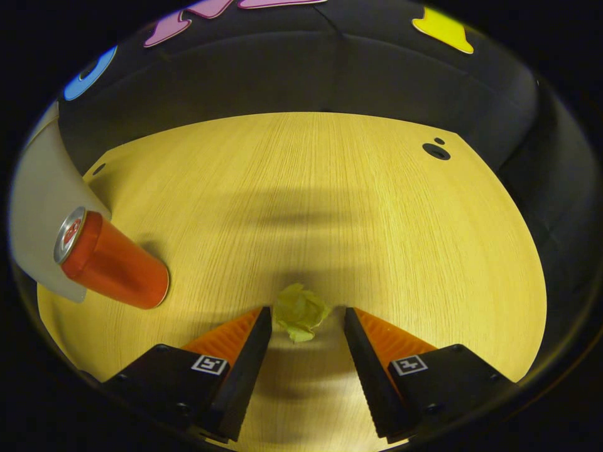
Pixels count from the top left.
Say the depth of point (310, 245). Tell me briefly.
It's 167 millimetres away.
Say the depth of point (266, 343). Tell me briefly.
It's 111 millimetres away.
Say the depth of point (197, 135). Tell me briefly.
It's 341 millimetres away.
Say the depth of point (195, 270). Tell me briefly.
It's 156 millimetres away.
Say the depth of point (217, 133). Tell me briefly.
It's 332 millimetres away.
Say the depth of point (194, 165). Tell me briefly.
It's 267 millimetres away.
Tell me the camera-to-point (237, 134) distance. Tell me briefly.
Close to 318 millimetres.
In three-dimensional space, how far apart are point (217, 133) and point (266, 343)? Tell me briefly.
Straight line: 399 millimetres.
